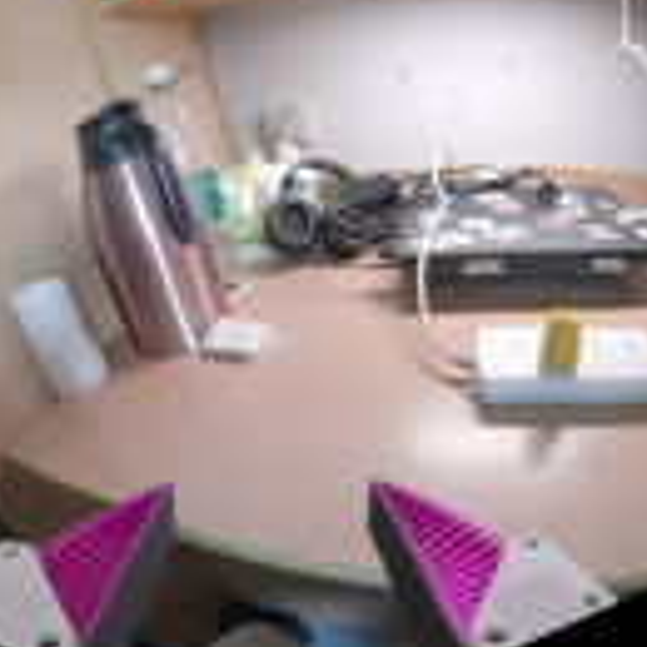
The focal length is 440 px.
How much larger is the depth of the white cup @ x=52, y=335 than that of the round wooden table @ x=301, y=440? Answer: roughly 6.0 centimeters
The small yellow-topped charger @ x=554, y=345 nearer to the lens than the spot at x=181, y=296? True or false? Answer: true
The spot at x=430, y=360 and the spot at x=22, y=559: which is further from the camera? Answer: the spot at x=430, y=360
